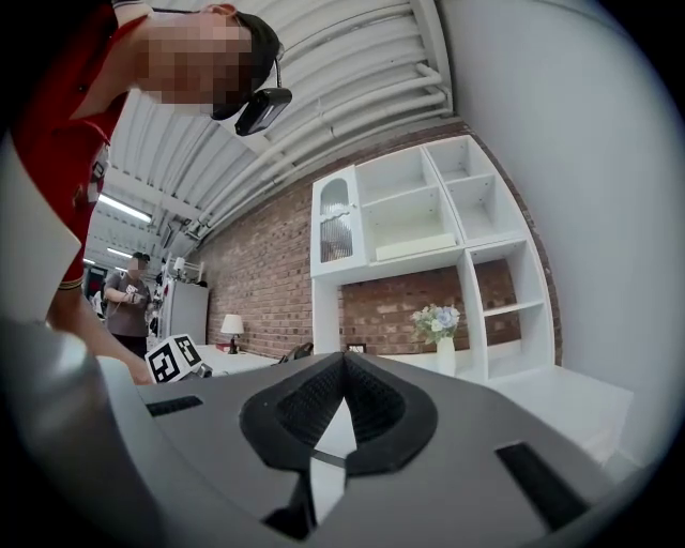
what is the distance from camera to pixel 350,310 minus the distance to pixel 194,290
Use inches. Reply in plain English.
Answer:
About -27.0 inches.
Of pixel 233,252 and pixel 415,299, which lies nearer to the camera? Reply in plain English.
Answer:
Pixel 415,299, it seems.
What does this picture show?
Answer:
It is a wide fisheye view over a gripper of a room with white shelving, a brick wall, a vase of flowers, a lamp and two people.
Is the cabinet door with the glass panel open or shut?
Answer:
The cabinet door with the glass panel is shut.
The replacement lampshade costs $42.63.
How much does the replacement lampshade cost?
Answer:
The replacement lampshade costs $42.63.
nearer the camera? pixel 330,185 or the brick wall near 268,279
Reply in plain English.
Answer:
Pixel 330,185 is the nearer one.
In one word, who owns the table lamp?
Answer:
Unknown
